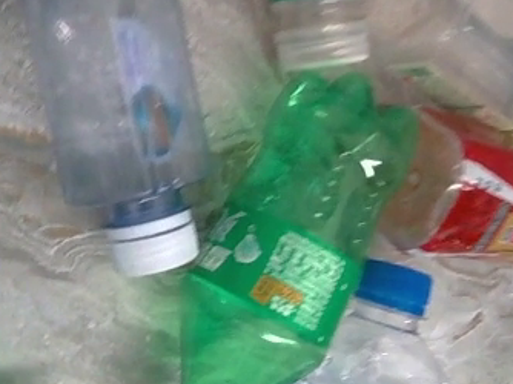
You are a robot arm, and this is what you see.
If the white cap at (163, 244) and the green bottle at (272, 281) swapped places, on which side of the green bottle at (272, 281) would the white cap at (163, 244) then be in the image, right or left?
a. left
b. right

b. right

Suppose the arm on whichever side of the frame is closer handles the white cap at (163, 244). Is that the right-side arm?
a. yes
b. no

b. no

